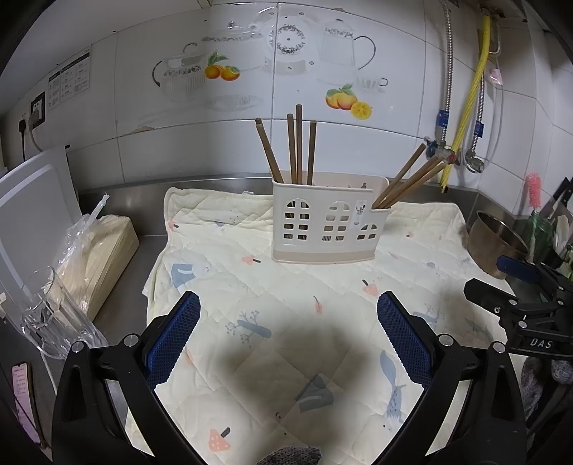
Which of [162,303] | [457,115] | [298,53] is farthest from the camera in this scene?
[457,115]

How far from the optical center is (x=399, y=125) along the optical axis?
0.400m

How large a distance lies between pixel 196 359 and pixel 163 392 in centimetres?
6.3

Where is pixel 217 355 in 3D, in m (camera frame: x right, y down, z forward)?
(-0.085, 0.148, 0.223)

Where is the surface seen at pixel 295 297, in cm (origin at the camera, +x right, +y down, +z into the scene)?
(1.0, 9.7, 31.2)

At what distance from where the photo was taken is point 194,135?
1.200ft

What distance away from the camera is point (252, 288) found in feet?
1.055

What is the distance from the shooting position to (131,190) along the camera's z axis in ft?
1.218

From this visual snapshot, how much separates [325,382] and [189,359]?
0.161m

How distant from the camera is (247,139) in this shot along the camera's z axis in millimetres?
387

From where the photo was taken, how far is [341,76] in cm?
33.7

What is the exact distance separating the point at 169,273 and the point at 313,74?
0.428 metres

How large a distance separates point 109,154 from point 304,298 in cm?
49.5

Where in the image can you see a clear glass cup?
[54, 315]

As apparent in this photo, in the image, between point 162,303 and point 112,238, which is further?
point 112,238

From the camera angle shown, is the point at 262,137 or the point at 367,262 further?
the point at 367,262

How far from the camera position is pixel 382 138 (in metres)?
0.415

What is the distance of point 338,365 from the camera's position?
0.223 meters
